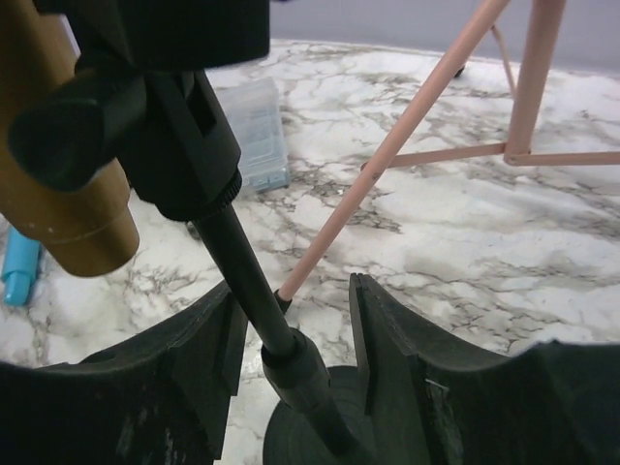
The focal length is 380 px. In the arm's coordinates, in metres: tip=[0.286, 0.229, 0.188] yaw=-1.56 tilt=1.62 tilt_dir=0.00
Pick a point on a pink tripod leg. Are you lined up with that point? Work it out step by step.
Pink tripod leg: at (373, 167)
Spot straight below the gripper: (354, 415)
Offset right in the image ≈ 0.039 m
Offset up in the image ≈ 0.131 m
Image right, in the arm's axes = (cos(yaw), sin(yaw)) = (cos(-1.56), sin(-1.56)) = (0.011, -1.000)
Image up, in the arm's axes = (-sin(yaw), cos(yaw)) = (1.000, 0.011)
Move = offset right × image right + offset up × image up = 0.039 × (0.011, -1.000) + 0.131 × (1.000, 0.011) = (0.131, -0.038) m
New position = tip + move = (0.286, 0.229) + (0.131, -0.038) = (0.417, 0.191) m
Length of the move = √(0.131² + (-0.038)²) = 0.136 m
Lined up (within 0.02 m)? 0.136 ≥ 0.02, so no
